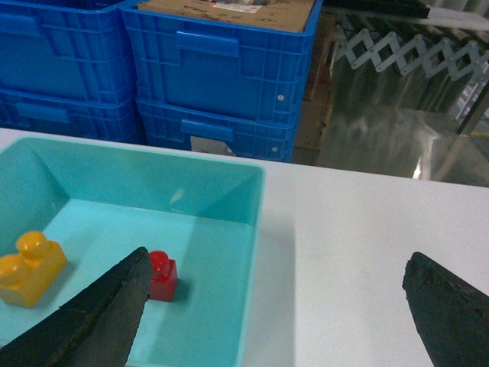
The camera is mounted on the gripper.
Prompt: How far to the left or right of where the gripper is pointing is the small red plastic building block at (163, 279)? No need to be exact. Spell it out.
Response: four inches left

